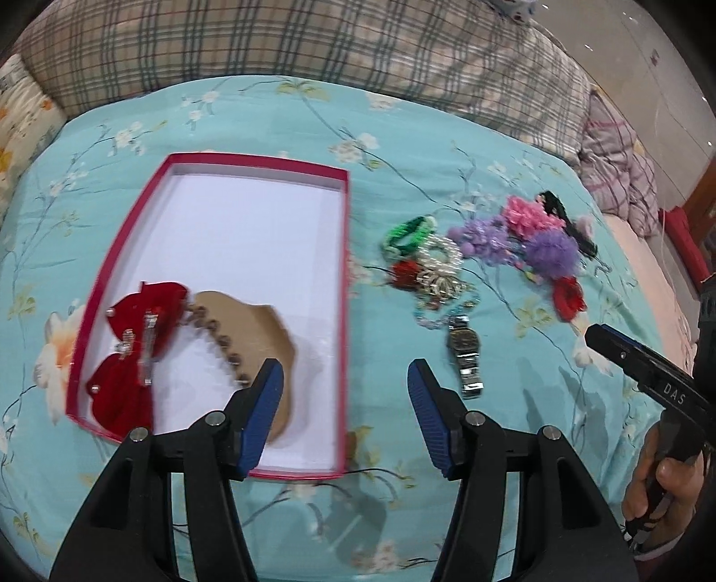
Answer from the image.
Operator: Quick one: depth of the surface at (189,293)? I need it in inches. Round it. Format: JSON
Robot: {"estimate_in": 8}
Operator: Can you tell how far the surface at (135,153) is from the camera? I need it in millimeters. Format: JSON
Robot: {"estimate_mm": 243}
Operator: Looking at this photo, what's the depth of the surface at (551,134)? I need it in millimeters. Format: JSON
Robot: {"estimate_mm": 481}
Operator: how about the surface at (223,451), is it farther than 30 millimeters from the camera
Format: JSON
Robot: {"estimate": true}
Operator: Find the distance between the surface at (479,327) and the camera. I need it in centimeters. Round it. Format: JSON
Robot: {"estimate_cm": 25}
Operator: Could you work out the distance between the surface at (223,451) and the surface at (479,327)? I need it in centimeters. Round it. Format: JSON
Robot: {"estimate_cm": 25}
